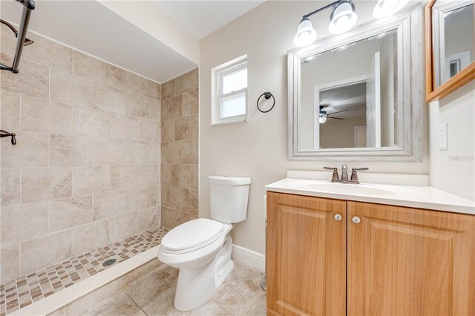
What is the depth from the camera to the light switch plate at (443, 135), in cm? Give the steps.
Opposite edges: (442, 123), (443, 150)
Physical span across the line of sight: about 12.7 cm
Span in pixels = sqrt((443 - 442)^2 + (150 - 123)^2) = 27 px
Focal length: about 170 px
Depth = focal length * physical span / span in pixels = 170 * 12.7 / 27 = 80.0 cm
